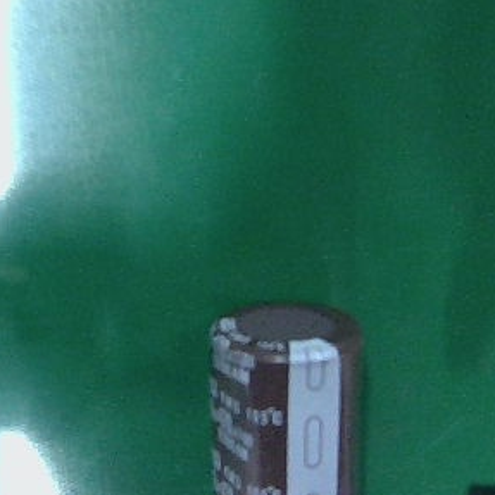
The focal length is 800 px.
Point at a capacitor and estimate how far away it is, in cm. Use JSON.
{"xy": [288, 371], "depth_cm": 15.7}
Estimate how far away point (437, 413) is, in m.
0.182
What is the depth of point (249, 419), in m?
0.164
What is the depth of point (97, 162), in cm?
16.8
